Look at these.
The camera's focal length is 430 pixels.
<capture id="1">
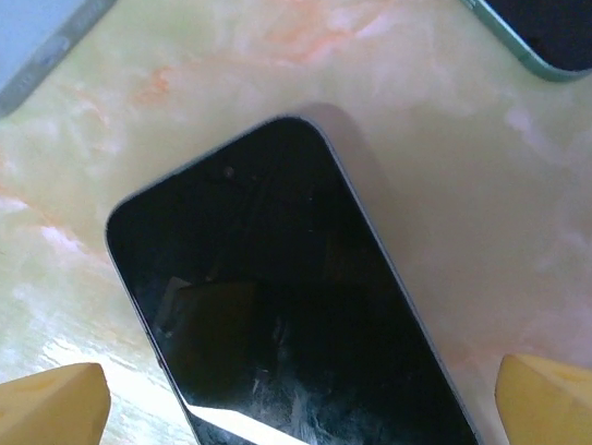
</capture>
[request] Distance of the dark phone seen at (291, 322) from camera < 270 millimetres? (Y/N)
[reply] Y
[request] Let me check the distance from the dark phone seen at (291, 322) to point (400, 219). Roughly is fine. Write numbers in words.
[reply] forty-two millimetres
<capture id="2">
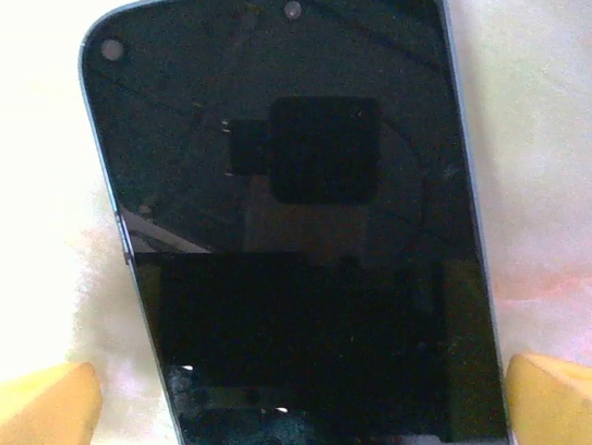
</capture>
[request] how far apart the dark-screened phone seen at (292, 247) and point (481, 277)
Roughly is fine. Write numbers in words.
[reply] forty-one millimetres
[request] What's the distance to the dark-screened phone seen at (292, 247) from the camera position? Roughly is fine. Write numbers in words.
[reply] ninety millimetres
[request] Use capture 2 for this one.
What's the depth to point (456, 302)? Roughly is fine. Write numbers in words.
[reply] ninety-two millimetres
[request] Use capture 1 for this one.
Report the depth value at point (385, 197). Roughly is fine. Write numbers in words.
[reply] one hundred twenty-two millimetres
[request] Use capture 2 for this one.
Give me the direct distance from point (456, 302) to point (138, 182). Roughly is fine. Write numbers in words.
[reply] seventy-three millimetres
